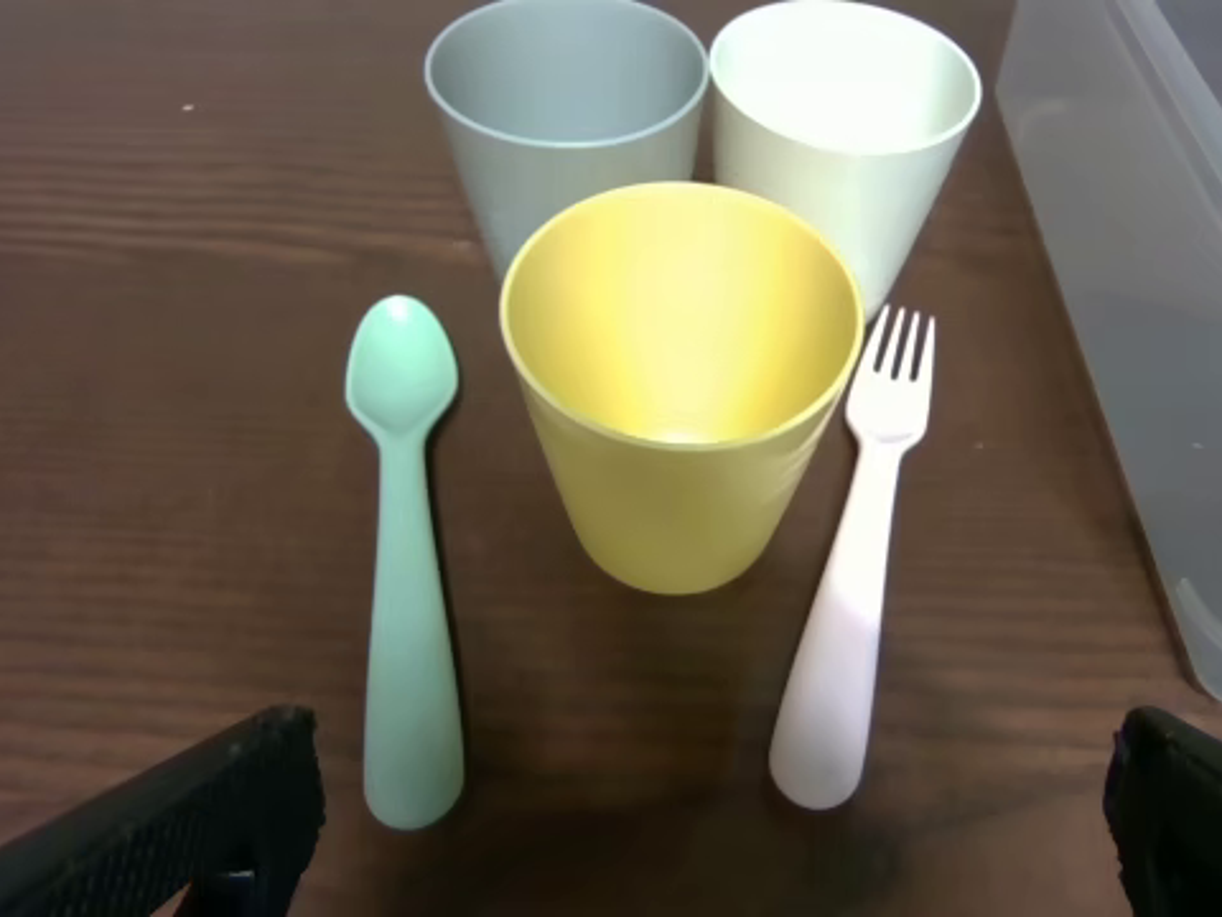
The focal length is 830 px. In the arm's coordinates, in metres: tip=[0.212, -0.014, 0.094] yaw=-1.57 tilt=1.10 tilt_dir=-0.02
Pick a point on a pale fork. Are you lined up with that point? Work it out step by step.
Pale fork: pixel (826, 717)
Where the gripper would land if it went straight down: (668, 905)
Gap right in the picture ≈ 0.037 m
Gap up in the picture ≈ 0.041 m
Picture right, in the arm's axes = (cos(yaw), sin(yaw)) = (cos(-1.57), sin(-1.57)) = (0.001, -1.000)
Picture up, in the arm's axes = (-sin(yaw), cos(yaw)) = (1.000, 0.001)
Move = gap right × picture right + gap up × picture up = 0.037 × (0.001, -1.000) + 0.041 × (1.000, 0.001) = (0.041, -0.037) m
New position = tip + move = (0.212, -0.014) + (0.041, -0.037) = (0.253, -0.051) m
Length of the move = √(0.041² + (-0.037)²) = 0.055 m
Lined up (within 0.02 m)? 0.055 ≥ 0.02, so no
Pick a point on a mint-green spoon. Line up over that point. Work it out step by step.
Mint-green spoon: pixel (400, 365)
Where the gripper would land if it went straight down: (668, 905)
Gap right in the picture ≈ -0.087 m
Gap up in the picture ≈ 0.142 m
Picture right, in the arm's axes = (cos(yaw), sin(yaw)) = (cos(-1.57), sin(-1.57)) = (0.001, -1.000)
Picture up, in the arm's axes = (-sin(yaw), cos(yaw)) = (1.000, 0.001)
Move = gap right × picture right + gap up × picture up = -0.087 × (0.001, -1.000) + 0.142 × (1.000, 0.001) = (0.142, 0.087) m
New position = tip + move = (0.212, -0.014) + (0.142, 0.087) = (0.354, 0.073) m
Length of the move = √(0.142² + 0.087²) = 0.167 m
Already lined up (within 0.02 m)? 0.167 ≥ 0.02, so no
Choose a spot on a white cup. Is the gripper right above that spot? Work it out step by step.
White cup: pixel (846, 100)
Where the gripper would land if it went straight down: (668, 905)
Gap right in the picture ≈ 0.046 m
Gap up in the picture ≈ 0.217 m
Picture right, in the arm's axes = (cos(yaw), sin(yaw)) = (cos(-1.57), sin(-1.57)) = (0.001, -1.000)
Picture up, in the arm's axes = (-sin(yaw), cos(yaw)) = (1.000, 0.001)
Move = gap right × picture right + gap up × picture up = 0.046 × (0.001, -1.000) + 0.217 × (1.000, 0.001) = (0.217, -0.046) m
New position = tip + move = (0.212, -0.014) + (0.217, -0.046) = (0.429, -0.060) m
Length of the move = √(0.217² + (-0.046)²) = 0.222 m
Lined up (within 0.02 m)? 0.222 ≥ 0.02, so no
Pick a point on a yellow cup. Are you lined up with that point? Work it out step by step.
Yellow cup: pixel (678, 296)
Where the gripper would land if it went straight down: (668, 905)
Gap right in the picture ≈ -0.004 m
Gap up in the picture ≈ 0.127 m
Picture right, in the arm's axes = (cos(yaw), sin(yaw)) = (cos(-1.57), sin(-1.57)) = (0.001, -1.000)
Picture up, in the arm's axes = (-sin(yaw), cos(yaw)) = (1.000, 0.001)
Move = gap right × picture right + gap up × picture up = -0.004 × (0.001, -1.000) + 0.127 × (1.000, 0.001) = (0.127, 0.004) m
New position = tip + move = (0.212, -0.014) + (0.127, 0.004) = (0.339, -0.010) m
Length of the move = √(0.127² + 0.004²) = 0.127 m
Lined up (within 0.02 m)? 0.127 ≥ 0.02, so no
